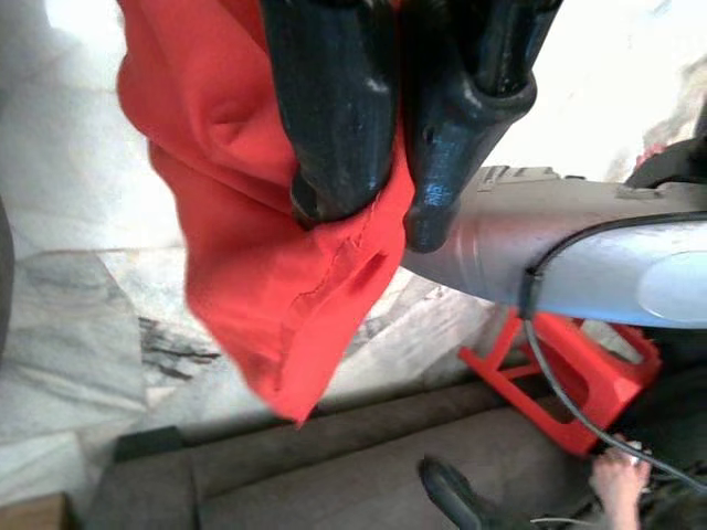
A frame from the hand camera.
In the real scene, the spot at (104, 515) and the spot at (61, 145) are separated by 681 mm, point to point.
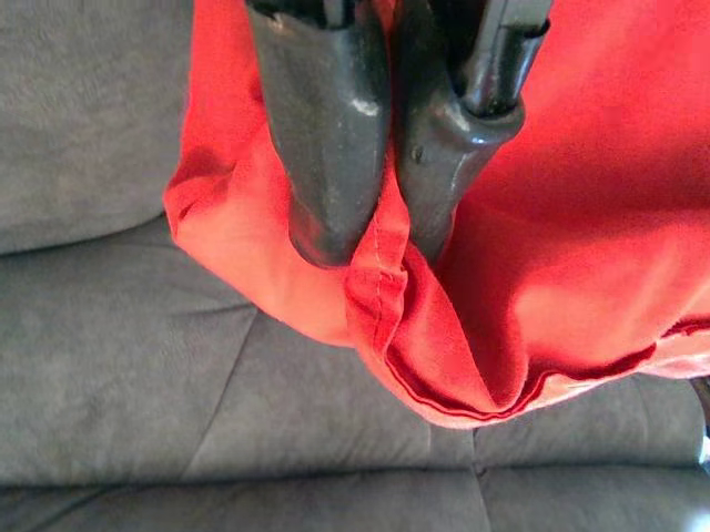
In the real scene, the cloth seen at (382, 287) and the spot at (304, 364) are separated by 462 mm, point to point.
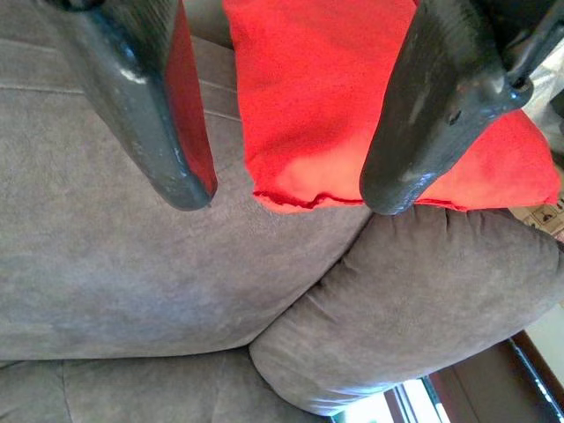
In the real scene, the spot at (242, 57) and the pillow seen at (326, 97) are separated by 157 mm, point to point.
